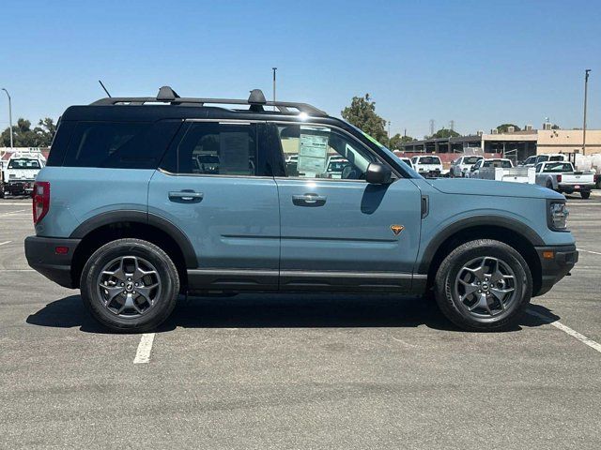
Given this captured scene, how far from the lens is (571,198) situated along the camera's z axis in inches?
1201

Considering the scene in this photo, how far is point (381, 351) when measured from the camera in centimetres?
519

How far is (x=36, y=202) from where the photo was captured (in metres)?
5.70

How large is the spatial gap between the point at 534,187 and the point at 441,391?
8.43ft

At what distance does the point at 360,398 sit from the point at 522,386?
3.92ft

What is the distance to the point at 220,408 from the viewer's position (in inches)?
157

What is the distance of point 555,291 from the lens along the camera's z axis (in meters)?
7.69

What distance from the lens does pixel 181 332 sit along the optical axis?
5770mm

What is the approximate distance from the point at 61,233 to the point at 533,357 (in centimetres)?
419

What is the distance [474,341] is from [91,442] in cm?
336

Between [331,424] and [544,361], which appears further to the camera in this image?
[544,361]

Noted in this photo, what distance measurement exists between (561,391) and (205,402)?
2439mm

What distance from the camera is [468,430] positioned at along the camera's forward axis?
368 cm

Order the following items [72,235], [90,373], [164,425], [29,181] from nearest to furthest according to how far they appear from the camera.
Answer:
[164,425] < [90,373] < [72,235] < [29,181]

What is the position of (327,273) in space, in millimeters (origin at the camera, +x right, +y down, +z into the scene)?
(240, 434, 5570)

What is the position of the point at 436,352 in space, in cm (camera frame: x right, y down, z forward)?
(112, 106, 514)

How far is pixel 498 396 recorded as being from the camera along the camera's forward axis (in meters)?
4.21

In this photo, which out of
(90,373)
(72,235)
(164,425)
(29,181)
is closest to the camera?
(164,425)

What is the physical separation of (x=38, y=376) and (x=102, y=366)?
1.50ft

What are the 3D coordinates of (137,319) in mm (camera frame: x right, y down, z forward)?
(-1469, 851, 5602)

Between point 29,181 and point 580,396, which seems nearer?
point 580,396

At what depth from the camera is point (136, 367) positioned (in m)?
4.74

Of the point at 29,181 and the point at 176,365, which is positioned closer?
the point at 176,365
